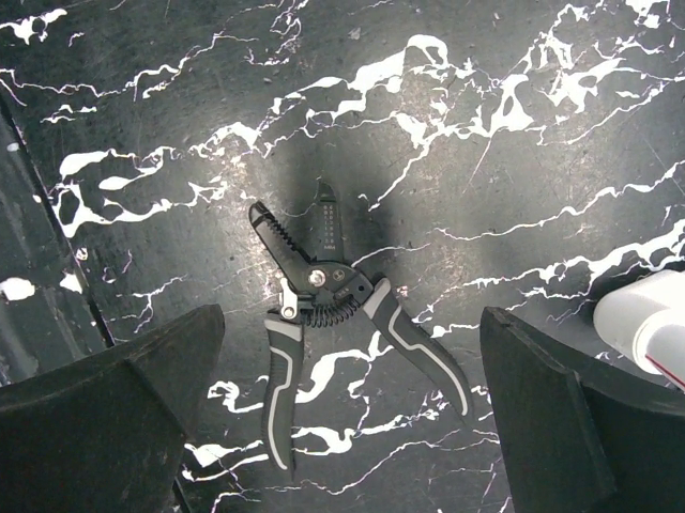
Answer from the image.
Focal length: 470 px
**what's the real distance pixel <34, 88> to pixel <12, 332>
(Unit: cm) Leave out the unit.**
13.2

**From the camera's point of view, is pixel <558, 206> or pixel <222, 479> farther away?**
pixel <222, 479>

**How long would a straight line from pixel <558, 206> to pixel <213, 264> be? (Unit: cm) Leave out the unit.**
18.8

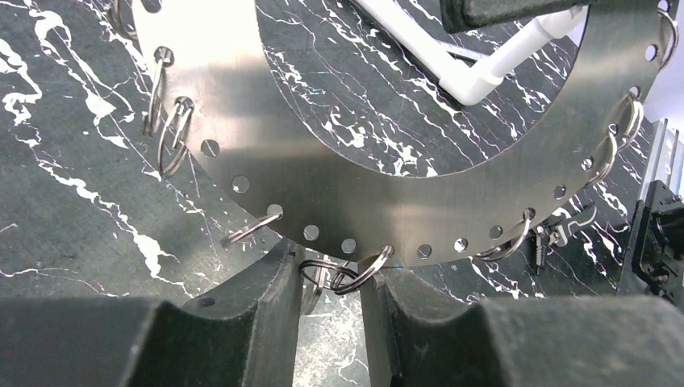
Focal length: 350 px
**what's the real distance pixel <425, 342> to pixel <648, 198>
(Unit: cm) Leave out the unit.**
62.4

**From the camera's point of view, is pixel <234, 87> or pixel <77, 53> farther away?**
pixel <77, 53>

**How long would a straight line from pixel <77, 53> to pixel <448, 89> be? (Unit: cm) Leave out the unit.**
34.3

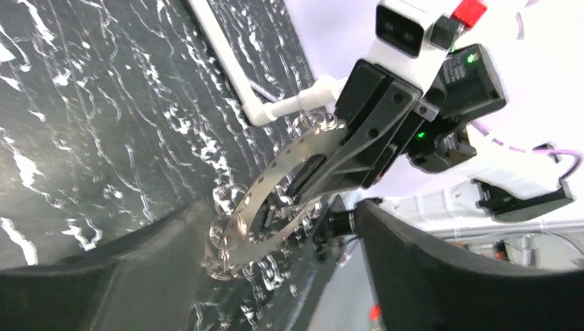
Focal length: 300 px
**what's the real distance pixel <157, 288> to pixel <359, 89>
(Unit: cm) Leave out the unit.**
20.9

**From the camera's point of view, is pixel <359, 89> or pixel <157, 288> farther away?**
pixel <359, 89>

**How long would a straight line from pixel <541, 172> to pixel <165, 162> be? (Unit: cm) Leave out the unit.**
52.5

